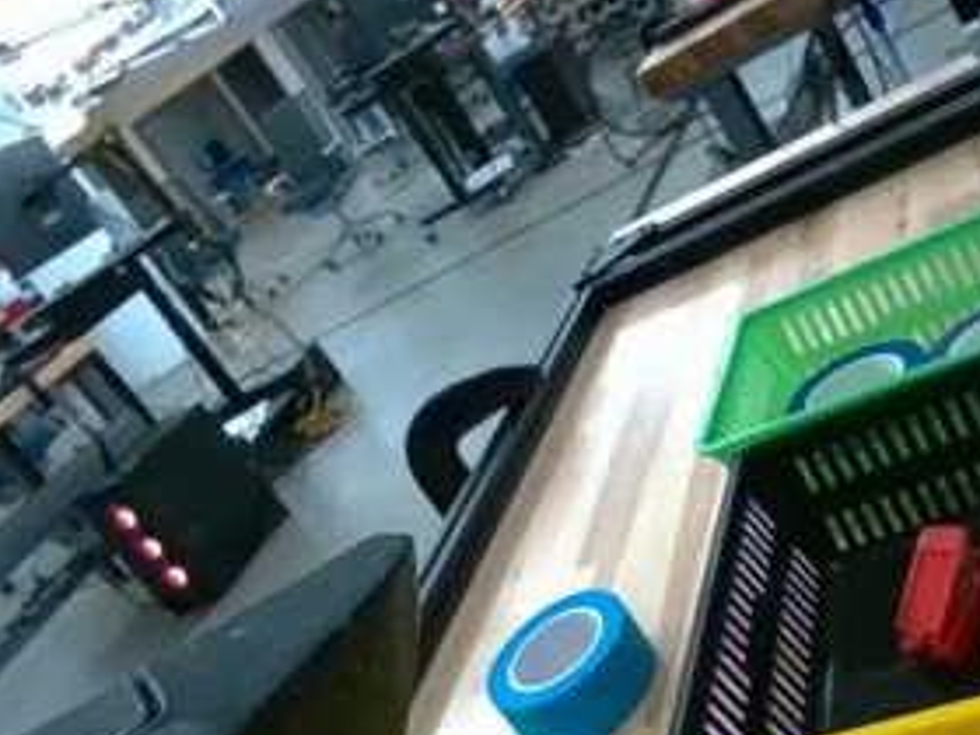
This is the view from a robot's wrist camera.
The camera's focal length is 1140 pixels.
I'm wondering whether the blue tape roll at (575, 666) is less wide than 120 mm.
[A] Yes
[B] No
A
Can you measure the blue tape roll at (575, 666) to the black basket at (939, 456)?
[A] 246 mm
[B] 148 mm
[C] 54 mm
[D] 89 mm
B
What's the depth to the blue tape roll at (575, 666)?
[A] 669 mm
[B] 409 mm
B
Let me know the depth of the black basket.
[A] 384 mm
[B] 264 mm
A
